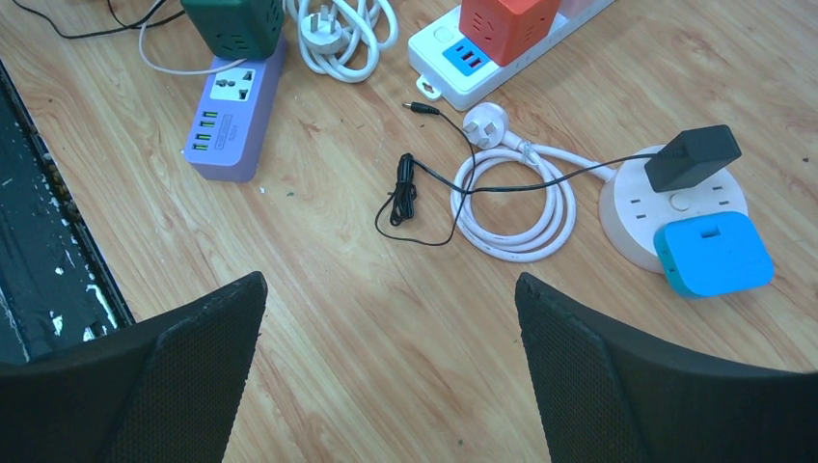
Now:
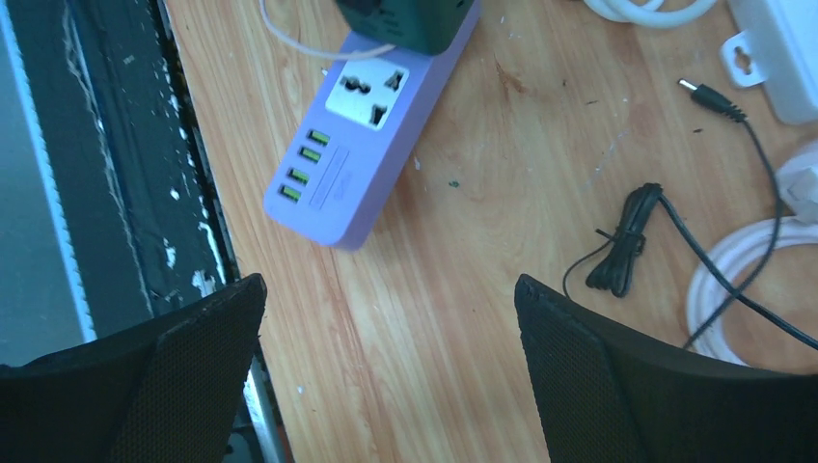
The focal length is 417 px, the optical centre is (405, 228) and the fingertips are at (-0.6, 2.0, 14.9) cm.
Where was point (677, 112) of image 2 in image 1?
[408, 119]
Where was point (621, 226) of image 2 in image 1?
[398, 181]
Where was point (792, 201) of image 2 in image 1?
[474, 141]
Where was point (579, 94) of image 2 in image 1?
[352, 124]
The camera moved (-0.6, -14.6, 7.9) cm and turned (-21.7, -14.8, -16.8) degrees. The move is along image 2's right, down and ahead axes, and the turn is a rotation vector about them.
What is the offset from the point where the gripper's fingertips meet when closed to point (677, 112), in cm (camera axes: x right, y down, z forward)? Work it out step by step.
Match in image 1: (408, 119)
Lens distortion: small
Without the rotation = (408, 119) rotated by (21.7, 14.8, 16.8) degrees = (598, -63)
Parallax in y = -63 - 112 = -175 px
Pixels from centre = -63 - 228 = -291 px
Depth = (focal length * move down - pixels from centre * move ahead) / parallax = (417 * (-14.6) - (-291) * 7.9) / (-175) = (-6088.2 - (-2298.9)) / (-175) = -3789.3 / (-175) = 21.7 cm
Right of the camera ~ 14.4 cm
Down from the camera ~ -6.1 cm
Offset = (right, down, depth) - fingertips = (14.4, -6.1, 21.7) - (-0.6, 2.0, 14.9) = (15.0, -8.1, 6.8) cm
Between the fingers? no
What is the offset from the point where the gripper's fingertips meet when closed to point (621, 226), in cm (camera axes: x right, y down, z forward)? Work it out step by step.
Match in image 1: (398, 181)
Lens distortion: small
Without the rotation = (398, 181) rotated by (21.7, 14.8, 16.8) degrees = (556, 19)
Parallax in y = 19 - 226 = -207 px
Pixels from centre = 19 - 228 = -209 px
Depth = (focal length * move down - pixels from centre * move ahead) / parallax = (417 * (-14.6) - (-209) * 7.9) / (-207) = (-6088.2 - (-1651.1)) / (-207) = -4437.1 / (-207) = 21.4 cm
Right of the camera = (x - centre x) * depth / focal length = (621 - 405) * 21.4 / 417 = 11.1 cm
Down from the camera = (y - centre y) * depth / focal length = (226 - 228) * 21.4 / 417 = -0.1 cm
Offset = (right, down, depth) - fingertips = (11.1, -0.1, 21.4) - (-0.6, 2.0, 14.9) = (11.7, -2.1, 6.5) cm
Between the fingers? no
